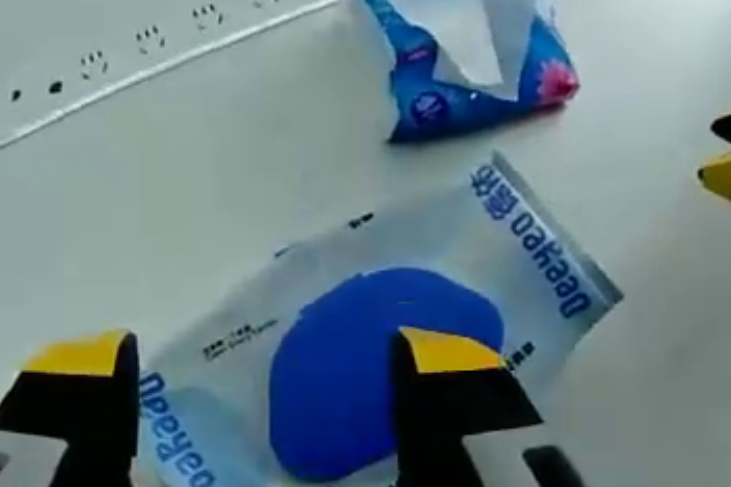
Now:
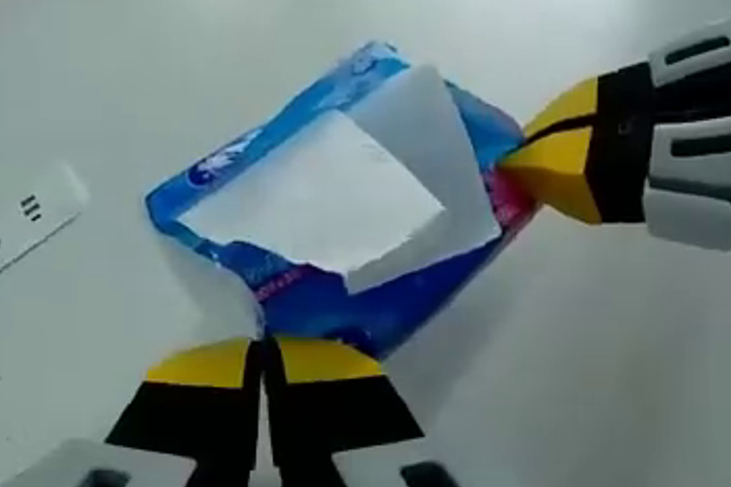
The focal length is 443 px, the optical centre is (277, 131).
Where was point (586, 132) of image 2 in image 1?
moved
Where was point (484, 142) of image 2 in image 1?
moved
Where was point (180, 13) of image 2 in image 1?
out of view
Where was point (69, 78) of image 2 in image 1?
out of view
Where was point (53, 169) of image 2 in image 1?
out of view
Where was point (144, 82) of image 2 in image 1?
out of view
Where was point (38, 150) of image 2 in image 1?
out of view
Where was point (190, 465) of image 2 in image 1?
on the gripper
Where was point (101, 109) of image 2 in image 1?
out of view
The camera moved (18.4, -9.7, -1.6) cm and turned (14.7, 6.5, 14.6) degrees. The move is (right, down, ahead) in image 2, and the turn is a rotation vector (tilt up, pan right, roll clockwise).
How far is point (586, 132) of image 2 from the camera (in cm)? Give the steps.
Same point in image 1: it moved, so can't triangulate
Estimated depth ≈ 11.6 cm
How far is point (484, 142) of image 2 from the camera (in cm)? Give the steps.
Same point in image 1: it moved, so can't triangulate
Estimated depth ≈ 14.4 cm
